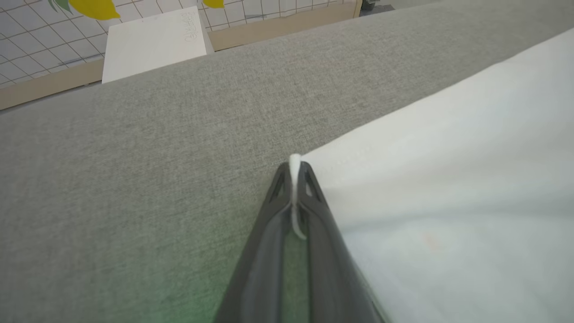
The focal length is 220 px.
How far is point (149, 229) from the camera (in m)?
0.08
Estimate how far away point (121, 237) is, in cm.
8.2
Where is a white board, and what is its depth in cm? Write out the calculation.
Pixel: (152, 40)
Edge pixels: (105, 55), (204, 27)
Span in pixels = √((204 − 105)² + (55 − 27)²) = 103 px
Actual span ≈ 22.3 cm
Distance = focal length × actual span ÷ span in pixels = 220 × 22.3 ÷ 103 = 47.6 cm
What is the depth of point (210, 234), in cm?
8.1
